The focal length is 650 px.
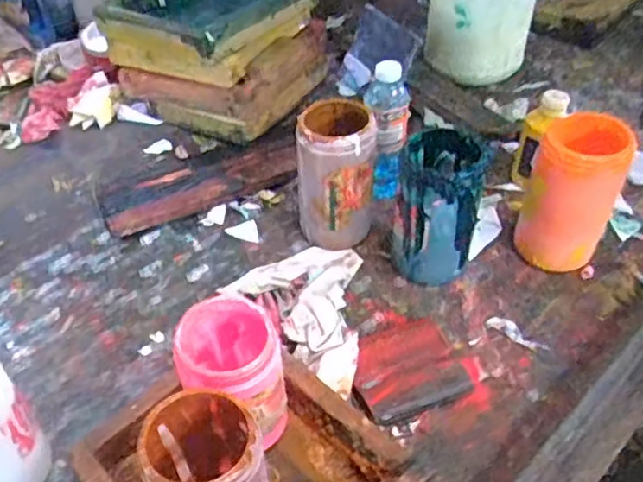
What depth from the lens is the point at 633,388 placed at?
72.9 centimetres

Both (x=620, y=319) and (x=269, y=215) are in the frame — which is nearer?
(x=620, y=319)

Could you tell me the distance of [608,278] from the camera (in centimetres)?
83.8

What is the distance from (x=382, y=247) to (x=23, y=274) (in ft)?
1.575

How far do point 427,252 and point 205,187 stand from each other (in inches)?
13.80

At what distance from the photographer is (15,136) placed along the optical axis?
3.502 feet

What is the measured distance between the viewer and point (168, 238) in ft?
2.920

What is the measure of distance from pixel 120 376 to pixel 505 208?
555mm

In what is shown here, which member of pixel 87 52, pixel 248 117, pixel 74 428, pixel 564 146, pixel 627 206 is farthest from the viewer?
pixel 87 52

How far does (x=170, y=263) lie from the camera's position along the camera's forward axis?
0.852 m

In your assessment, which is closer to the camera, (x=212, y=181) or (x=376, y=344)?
(x=376, y=344)

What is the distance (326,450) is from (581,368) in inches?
11.97

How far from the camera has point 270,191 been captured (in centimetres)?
97.1

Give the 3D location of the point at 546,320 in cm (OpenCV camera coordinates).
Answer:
(25.8, 9.4, 77.2)

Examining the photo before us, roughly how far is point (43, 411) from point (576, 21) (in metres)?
1.102

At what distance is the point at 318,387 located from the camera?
2.102ft

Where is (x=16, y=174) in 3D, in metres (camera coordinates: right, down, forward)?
(-0.483, -0.103, 1.011)

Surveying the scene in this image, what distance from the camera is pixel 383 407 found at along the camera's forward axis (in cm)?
66.6

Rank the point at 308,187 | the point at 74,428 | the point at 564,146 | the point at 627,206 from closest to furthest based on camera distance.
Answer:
the point at 74,428 → the point at 564,146 → the point at 308,187 → the point at 627,206

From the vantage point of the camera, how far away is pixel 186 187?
0.947m

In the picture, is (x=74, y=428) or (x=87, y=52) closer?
(x=74, y=428)

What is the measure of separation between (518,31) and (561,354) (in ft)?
2.041

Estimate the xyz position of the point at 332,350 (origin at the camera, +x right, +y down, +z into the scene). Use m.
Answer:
(0.011, 0.121, 0.706)
